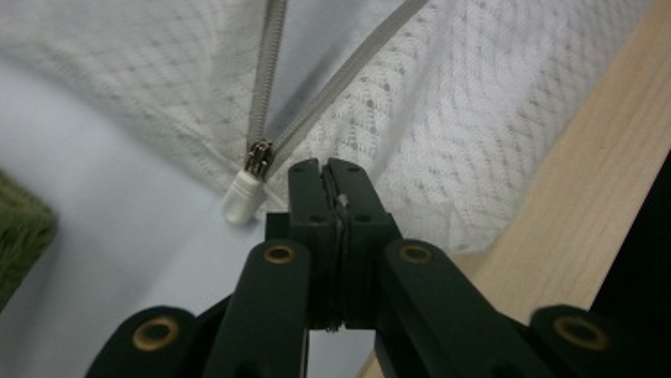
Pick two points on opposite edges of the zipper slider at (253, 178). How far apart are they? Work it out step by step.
True span: about 2.8 cm
Endpoints: (232, 222), (271, 143)
Span in the image = sqrt((271 - 232)^2 + (222 - 143)^2) = 88 px
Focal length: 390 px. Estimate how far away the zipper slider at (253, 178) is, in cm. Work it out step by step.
Depth = focal length * true span / span in the image = 390 * 2.8 / 88 = 12.4 cm
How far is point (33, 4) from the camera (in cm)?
14.0
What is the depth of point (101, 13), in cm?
13.7
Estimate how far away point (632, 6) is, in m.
0.141
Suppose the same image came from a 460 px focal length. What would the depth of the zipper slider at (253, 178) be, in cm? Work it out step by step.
Depth = focal length * true span / span in the image = 460 * 2.8 / 88 = 14.6 cm
